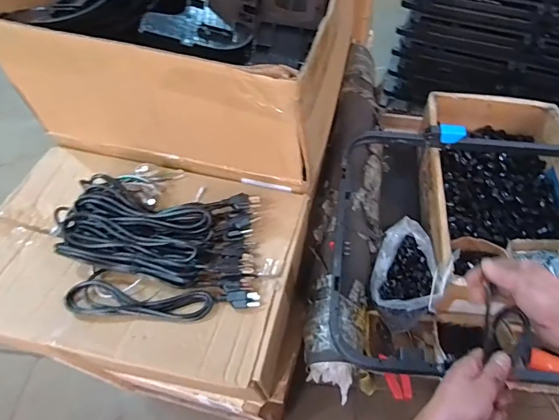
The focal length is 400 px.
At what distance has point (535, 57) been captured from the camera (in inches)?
58.77

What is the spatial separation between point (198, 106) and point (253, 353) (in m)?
0.410

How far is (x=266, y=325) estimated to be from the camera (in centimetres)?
66.9

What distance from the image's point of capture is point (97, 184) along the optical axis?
0.772 m

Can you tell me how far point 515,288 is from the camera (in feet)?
1.545

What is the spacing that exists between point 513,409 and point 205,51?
150.1 centimetres

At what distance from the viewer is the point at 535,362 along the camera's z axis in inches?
31.02

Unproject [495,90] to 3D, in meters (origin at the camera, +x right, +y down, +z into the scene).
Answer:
(1.007, -0.555, 1.691)

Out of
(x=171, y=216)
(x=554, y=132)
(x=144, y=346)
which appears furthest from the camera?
(x=554, y=132)

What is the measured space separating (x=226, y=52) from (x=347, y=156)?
1.097 feet

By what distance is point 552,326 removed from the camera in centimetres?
44.9

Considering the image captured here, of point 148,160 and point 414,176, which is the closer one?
point 148,160

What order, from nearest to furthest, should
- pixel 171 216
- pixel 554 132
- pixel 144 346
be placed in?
pixel 144 346 < pixel 171 216 < pixel 554 132

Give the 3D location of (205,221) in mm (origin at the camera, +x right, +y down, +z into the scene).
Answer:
(-124, 15, 727)

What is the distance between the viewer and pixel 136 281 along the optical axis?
728mm

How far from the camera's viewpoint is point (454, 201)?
38.25 inches

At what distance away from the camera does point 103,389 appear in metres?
1.522

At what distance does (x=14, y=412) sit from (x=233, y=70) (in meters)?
1.488

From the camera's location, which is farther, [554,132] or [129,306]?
[554,132]

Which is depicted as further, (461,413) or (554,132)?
(554,132)

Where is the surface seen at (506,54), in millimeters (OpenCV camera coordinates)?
(966, -662, 1526)

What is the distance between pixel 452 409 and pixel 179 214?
522mm

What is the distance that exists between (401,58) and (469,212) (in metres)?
1.094
